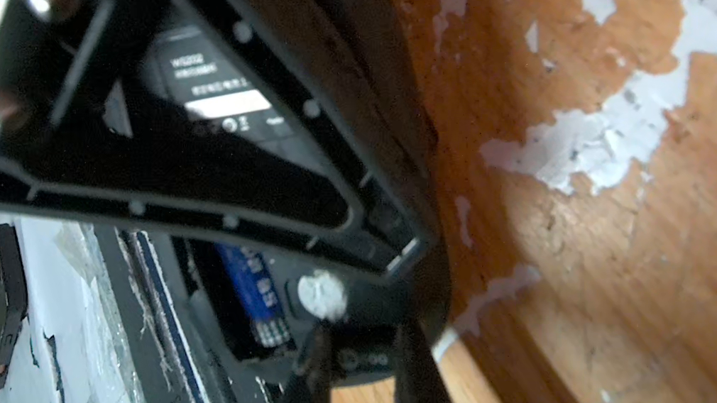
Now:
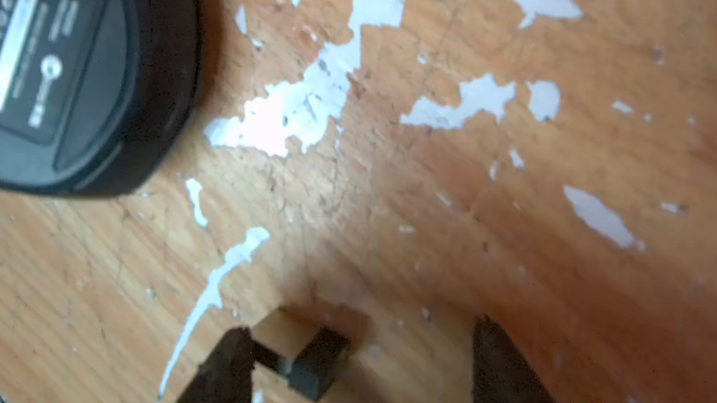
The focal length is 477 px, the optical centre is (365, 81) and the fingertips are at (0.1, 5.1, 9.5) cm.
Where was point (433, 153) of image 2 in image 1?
out of view
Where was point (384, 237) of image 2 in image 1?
[698, 326]
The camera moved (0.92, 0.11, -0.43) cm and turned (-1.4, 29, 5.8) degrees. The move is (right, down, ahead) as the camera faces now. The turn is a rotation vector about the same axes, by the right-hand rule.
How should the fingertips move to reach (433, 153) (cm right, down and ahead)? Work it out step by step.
Match in image 1: out of view, so can't triangulate
Depth by eye ≈ 9.8 cm
Right of the camera = (x - centre x) * depth / focal length = (433 - 365) * 9.8 / 477 = 1.4 cm
Down from the camera = (y - centre y) * depth / focal length = (153 - 81) * 9.8 / 477 = 1.5 cm
Offset = (right, down, depth) - fingertips = (1.4, 1.5, 9.8) - (0.1, 5.1, 9.5) = (1.3, -3.6, 0.3) cm
Between the fingers? no
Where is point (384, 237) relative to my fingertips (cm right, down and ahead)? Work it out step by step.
Match in image 1: (698, 326)
Lens distortion: small
With the camera's turn undone = (698, 326) rotated by (1.4, -29, -5.8) degrees = (430, 251)
Shift in x = 430 - 384 = 46 px
Pixels from centre = 430 - 365 = 65 px
Depth = (focal length * move right - pixels from centre * move ahead) / shift = (477 * 0.92 - 65 * (-0.43)) / 46 = (438.84 - (-27.95)) / 46 = 466.79 / 46 = 10.1 cm
Right of the camera ≈ 0.4 cm
Down from the camera ≈ 3.1 cm
Offset = (right, down, depth) - fingertips = (0.4, 3.1, 10.1) - (0.1, 5.1, 9.5) = (0.3, -2.0, 0.6) cm
Between the fingers? maybe
